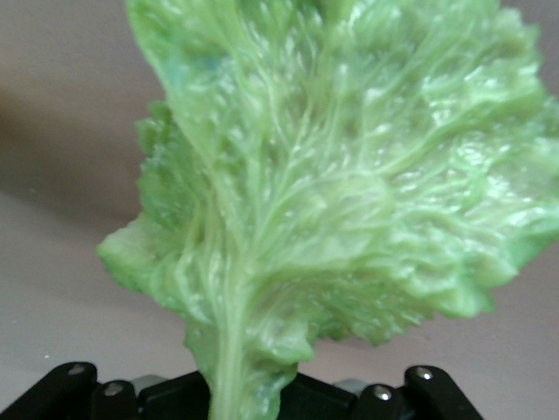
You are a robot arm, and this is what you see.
[INFO] sensor-to-spot at pixel (289, 227) distance: 9 cm
[INFO] closer: the lettuce leaf at (350, 185) or the spot at pixel (44, 132): The lettuce leaf at (350, 185)
[INFO] the spot at pixel (190, 195) z distance from camera: 10 cm
[INFO] Euclidean distance the spot at pixel (216, 136) to the lettuce leaf at (350, 185): 3 cm
[INFO] camera depth of the spot at pixel (312, 246): 9 cm
[INFO] depth at the spot at pixel (216, 136): 8 cm
